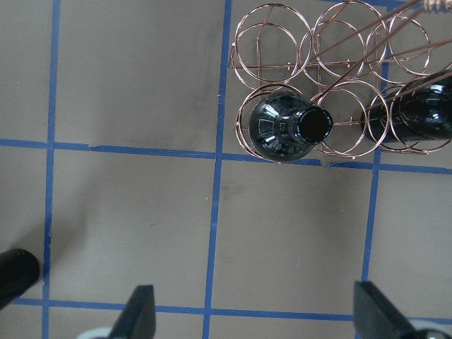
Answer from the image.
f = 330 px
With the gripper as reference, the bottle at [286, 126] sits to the right.
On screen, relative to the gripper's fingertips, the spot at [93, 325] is lower.
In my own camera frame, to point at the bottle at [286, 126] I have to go up.
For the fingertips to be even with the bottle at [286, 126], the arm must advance 128 mm.
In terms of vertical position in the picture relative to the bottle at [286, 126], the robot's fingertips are further down.
